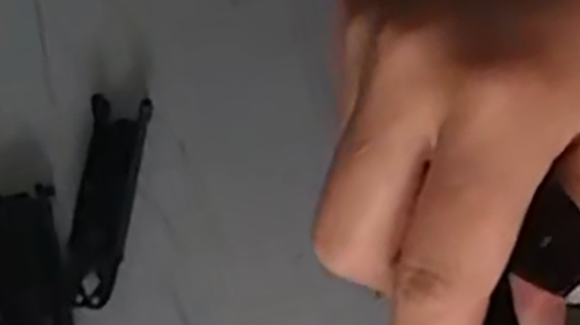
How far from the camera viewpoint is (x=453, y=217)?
208 millimetres

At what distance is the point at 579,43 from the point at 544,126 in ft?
0.06

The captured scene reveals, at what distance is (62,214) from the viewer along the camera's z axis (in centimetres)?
32.8

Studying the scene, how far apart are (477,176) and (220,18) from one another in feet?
0.54

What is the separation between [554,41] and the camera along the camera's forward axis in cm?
20.8

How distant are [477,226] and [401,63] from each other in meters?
0.04

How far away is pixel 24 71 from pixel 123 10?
1.54 inches

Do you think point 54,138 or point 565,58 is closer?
point 565,58

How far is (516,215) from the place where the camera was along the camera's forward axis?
0.690 ft

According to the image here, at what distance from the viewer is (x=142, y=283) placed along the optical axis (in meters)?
0.32

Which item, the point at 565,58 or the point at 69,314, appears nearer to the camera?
the point at 565,58

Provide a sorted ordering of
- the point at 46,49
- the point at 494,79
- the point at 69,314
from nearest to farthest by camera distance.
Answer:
1. the point at 494,79
2. the point at 69,314
3. the point at 46,49

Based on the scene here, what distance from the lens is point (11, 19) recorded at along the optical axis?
37.5 cm

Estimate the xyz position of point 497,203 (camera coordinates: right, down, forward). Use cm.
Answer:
(4.0, 0.8, 20.9)

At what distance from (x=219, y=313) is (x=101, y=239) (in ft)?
0.14

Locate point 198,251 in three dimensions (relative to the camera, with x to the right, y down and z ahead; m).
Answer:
(-0.027, 0.027, 0.321)

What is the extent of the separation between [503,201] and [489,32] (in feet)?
0.11

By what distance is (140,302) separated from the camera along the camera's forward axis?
12.52 inches

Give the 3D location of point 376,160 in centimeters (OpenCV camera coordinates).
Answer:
(1.8, 0.0, 22.1)

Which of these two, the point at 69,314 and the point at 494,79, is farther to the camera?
the point at 69,314

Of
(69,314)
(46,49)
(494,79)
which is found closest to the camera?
(494,79)

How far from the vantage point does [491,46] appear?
0.689ft

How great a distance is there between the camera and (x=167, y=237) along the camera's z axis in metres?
0.32
